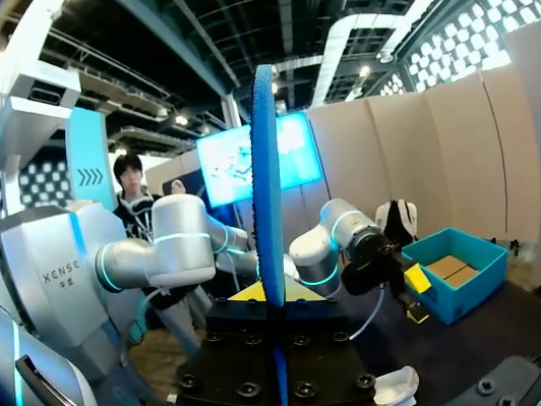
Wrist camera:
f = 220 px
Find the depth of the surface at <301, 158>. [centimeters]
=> Approx. 189.1 cm.
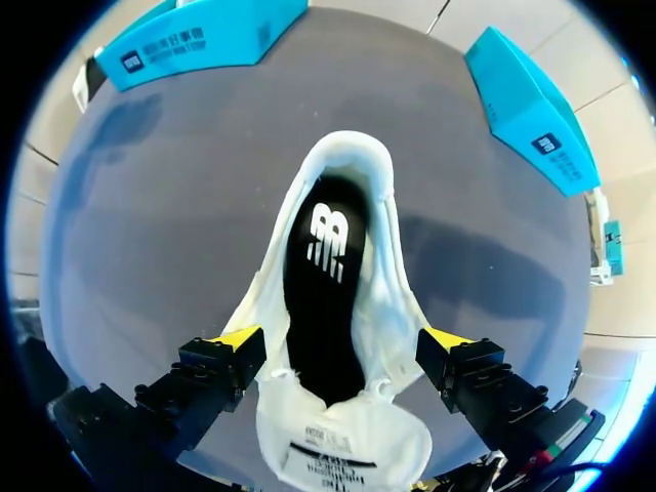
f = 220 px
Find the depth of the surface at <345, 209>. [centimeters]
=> Approx. 16.4 cm.
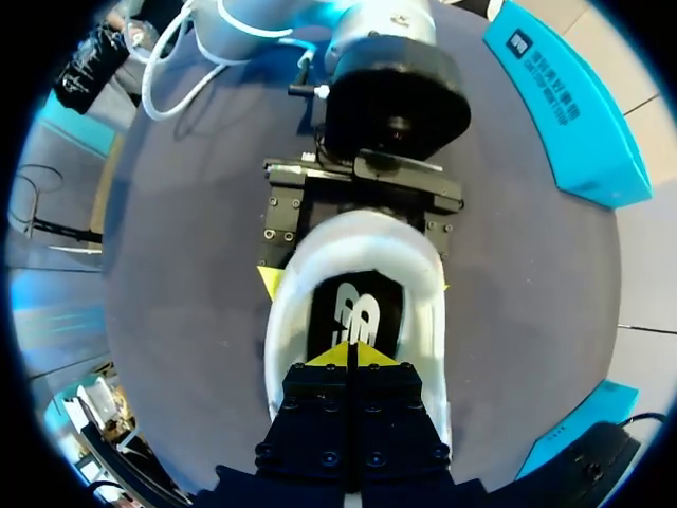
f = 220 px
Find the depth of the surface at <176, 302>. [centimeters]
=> Approx. 16.3 cm.
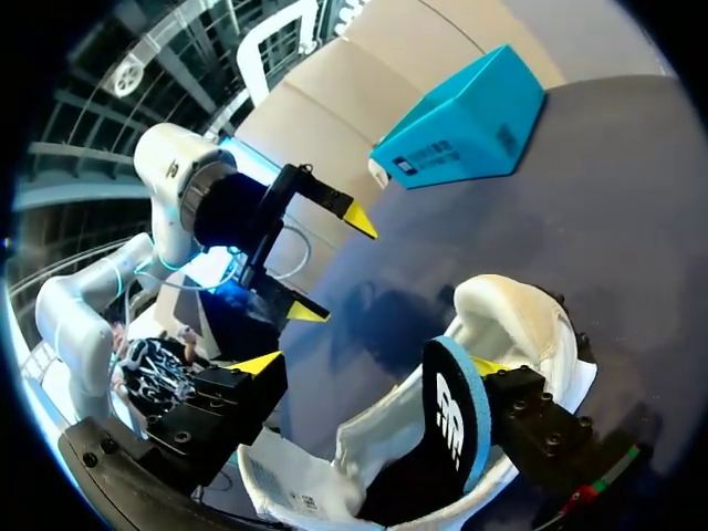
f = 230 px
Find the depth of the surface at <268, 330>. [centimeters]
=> Approx. 192.8 cm.
